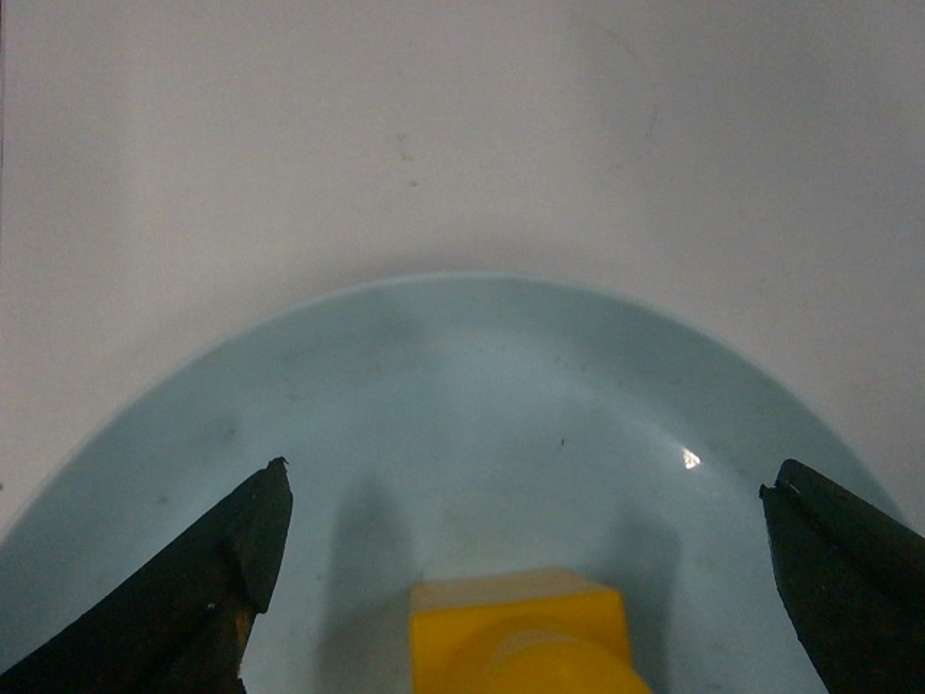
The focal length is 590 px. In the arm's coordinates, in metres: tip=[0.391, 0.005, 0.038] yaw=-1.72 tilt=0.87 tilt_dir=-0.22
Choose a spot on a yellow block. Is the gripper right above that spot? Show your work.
Yellow block: pixel (521, 636)
Spot straight below the gripper: (506, 504)
Offset right in the image ≈ -0.005 m (as if seen from straight overhead; perspective puts the point's pixel right of the landing spot)
Offset up in the image ≈ -0.022 m
Image right, in the arm's axes = (cos(yaw), sin(yaw)) = (cos(-1.72), sin(-1.72)) = (-0.149, -0.989)
Image up, in the arm's axes = (-sin(yaw), cos(yaw)) = (0.989, -0.149)
Move = offset right × image right + offset up × image up = -0.005 × (-0.149, -0.989) + (-0.022) × (0.989, -0.149) = (-0.021, 0.008) m
Target = tip + move = (0.391, 0.005) + (-0.021, 0.008) = (0.370, 0.013) m
Distance to move = √((-0.021)² + 0.008²) = 0.022 m
Lined up (within 0.02 m)? 0.022 ≥ 0.02, so no
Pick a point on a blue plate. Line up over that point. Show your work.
Blue plate: pixel (477, 407)
Spot straight below the gripper: (506, 504)
Offset right in the image ≈ -0.006 m
Offset up in the image ≈ 0.020 m
Image right, in the arm's axes = (cos(yaw), sin(yaw)) = (cos(-1.72), sin(-1.72)) = (-0.149, -0.989)
Image up, in the arm's axes = (-sin(yaw), cos(yaw)) = (0.989, -0.149)
Move = offset right × image right + offset up × image up = -0.006 × (-0.149, -0.989) + 0.020 × (0.989, -0.149) = (0.021, 0.003) m
Target = tip + move = (0.391, 0.005) + (0.021, 0.003) = (0.412, 0.008) m
Distance to move = √(0.021² + 0.003²) = 0.021 m
Lined up before the move (within 0.02 m)? 0.021 ≥ 0.02, so no
